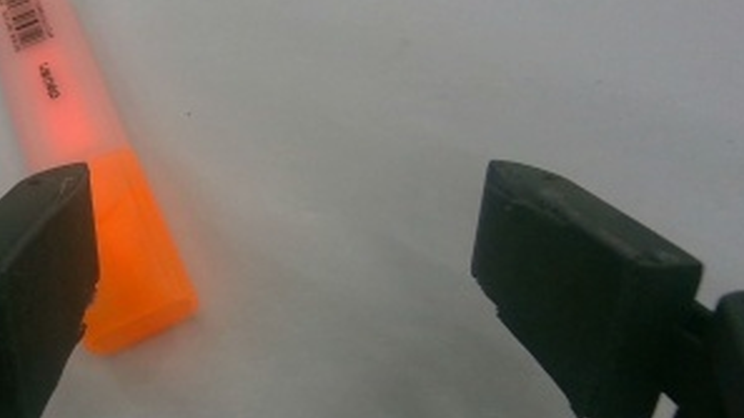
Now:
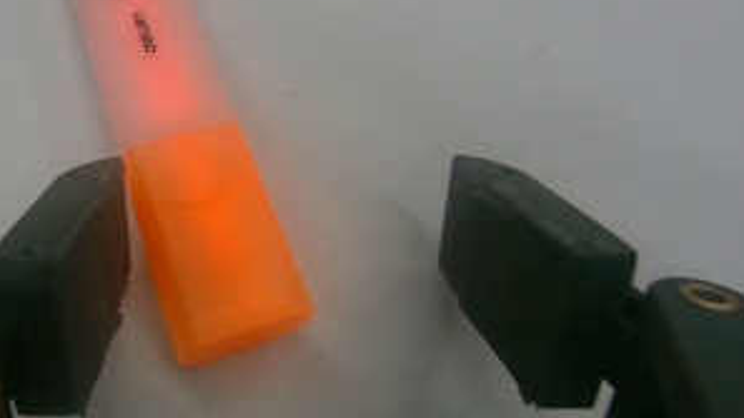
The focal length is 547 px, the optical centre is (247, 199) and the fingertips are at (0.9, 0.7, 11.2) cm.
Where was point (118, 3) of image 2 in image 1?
[27, 59]
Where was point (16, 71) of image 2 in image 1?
out of view
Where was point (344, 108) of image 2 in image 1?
[235, 121]
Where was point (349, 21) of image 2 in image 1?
[239, 42]
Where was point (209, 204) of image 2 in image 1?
[106, 218]
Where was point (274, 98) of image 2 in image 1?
[172, 120]
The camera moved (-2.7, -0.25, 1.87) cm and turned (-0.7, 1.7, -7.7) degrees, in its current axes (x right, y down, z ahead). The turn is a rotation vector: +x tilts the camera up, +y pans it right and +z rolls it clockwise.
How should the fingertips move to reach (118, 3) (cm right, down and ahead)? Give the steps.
Same point in image 1: (27, 59)
Lens distortion: small
Without the rotation = (27, 59) rotated by (0.7, -1.7, 7.7) degrees = (29, 20)
Disparity in x = 29 − 118 = -89 px
Pixels from centre = 29 − 247 = -218 px
Depth = (focal length × move right − pixels from centre × move ahead) / disparity = (547 × (-2.7) − (-218) × 1.87) / (-89) = (-1476.9 − (-407.66)) / (-89) = -1069.24 / (-89) = 12.0 cm
Right of the camera = (x − centre x) × depth / focal length = (118 − 247) × 12.0 / 547 = -2.8 cm
Down from the camera = (y − centre y) × depth / focal length = (3 − 199) × 12.0 / 547 = -4.3 cm
Offset = (right, down, depth) − fingertips = (-2.8, -4.3, 12.0) − (0.9, 0.7, 11.2) = (-3.7, -5.0, 0.8) cm
Between the fingers? no
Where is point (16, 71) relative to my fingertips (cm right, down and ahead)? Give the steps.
Same point in image 1: out of view, so can't triangulate
Depth ≈ 12.9 cm
Right of the camera = (x − centre x) × depth / focal length = (16 − 247) × 12.9 / 547 = -5.4 cm
Down from the camera = (y − centre y) × depth / focal length = (71 − 199) × 12.9 / 547 = -3.0 cm
Offset = (right, down, depth) − fingertips = (-5.4, -3.0, 12.9) − (0.9, 0.7, 11.2) = (-6.3, -3.7, 1.7) cm
Between the fingers? no
